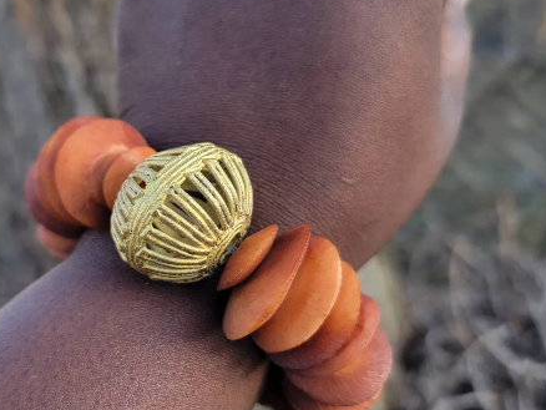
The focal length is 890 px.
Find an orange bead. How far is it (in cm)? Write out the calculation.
Location: (304, 299)
Edges: (269, 353), (335, 247)
Apparent span = √((335 − 269)² + (353 − 247)²) = 125 px
Physical span ≈ 2.8 cm
Depth = focal length × physical span / apparent span = 890 × 2.8 / 125 = 19.9 cm
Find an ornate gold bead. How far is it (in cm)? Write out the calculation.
Location: (182, 212)
Edges: (126, 262), (241, 160)
Apparent span = √((241 − 126)² + (262 − 160)²) = 154 px
Physical span ≈ 3.5 cm
Depth = focal length × physical span / apparent span = 890 × 3.5 / 154 = 20.2 cm
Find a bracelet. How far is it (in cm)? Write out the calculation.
Location: (210, 237)
Edges: (52, 137), (384, 381)
Apparent span = √((384 − 52)² + (381 − 137)²) = 412 px
Physical span ≈ 9.6 cm
Depth = focal length × physical span / apparent span = 890 × 9.6 / 412 = 20.7 cm
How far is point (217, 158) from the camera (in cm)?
20.7
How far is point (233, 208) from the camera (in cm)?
20.7
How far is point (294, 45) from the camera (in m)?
0.229
